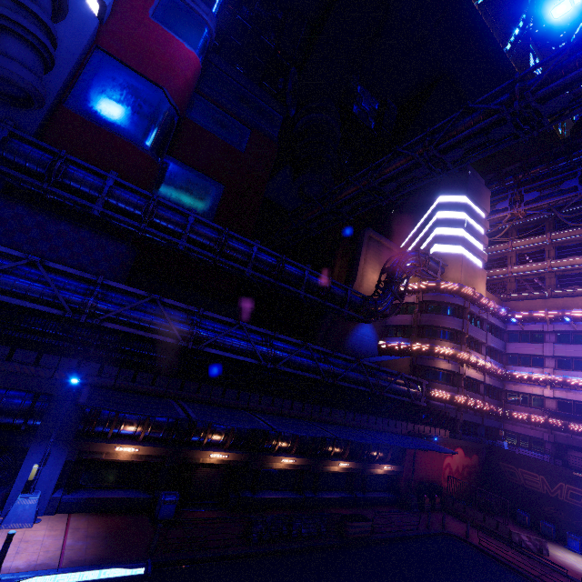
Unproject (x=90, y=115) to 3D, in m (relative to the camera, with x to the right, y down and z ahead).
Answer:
(-13.36, -11.66, 19.39)

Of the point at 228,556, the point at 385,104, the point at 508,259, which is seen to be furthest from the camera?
the point at 385,104

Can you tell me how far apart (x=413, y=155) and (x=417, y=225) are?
24449 millimetres

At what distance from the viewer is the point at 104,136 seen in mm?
19484

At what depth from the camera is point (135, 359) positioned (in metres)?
16.6

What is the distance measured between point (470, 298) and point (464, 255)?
577 centimetres

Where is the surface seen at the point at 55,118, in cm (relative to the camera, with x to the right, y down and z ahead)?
(-1471, -1074, 1814)

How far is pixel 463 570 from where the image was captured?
17250mm

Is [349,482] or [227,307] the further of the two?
[227,307]

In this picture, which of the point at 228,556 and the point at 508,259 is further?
the point at 508,259

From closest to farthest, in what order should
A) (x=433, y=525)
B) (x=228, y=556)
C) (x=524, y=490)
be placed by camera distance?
(x=228, y=556)
(x=433, y=525)
(x=524, y=490)

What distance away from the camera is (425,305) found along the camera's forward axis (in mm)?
35562

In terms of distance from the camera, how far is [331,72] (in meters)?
52.0

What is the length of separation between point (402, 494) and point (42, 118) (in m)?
37.5

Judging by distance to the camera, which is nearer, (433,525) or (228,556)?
(228,556)

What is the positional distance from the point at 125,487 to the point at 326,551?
11.2m

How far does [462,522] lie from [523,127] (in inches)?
1167

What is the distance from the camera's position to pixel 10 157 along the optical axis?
15.6 m

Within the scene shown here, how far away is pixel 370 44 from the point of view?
5581cm

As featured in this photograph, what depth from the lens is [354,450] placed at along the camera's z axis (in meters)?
23.1

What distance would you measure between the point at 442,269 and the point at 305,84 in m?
40.3

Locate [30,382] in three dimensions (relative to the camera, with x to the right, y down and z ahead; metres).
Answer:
(-11.74, 4.12, 13.12)

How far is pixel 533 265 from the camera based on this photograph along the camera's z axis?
1768 inches
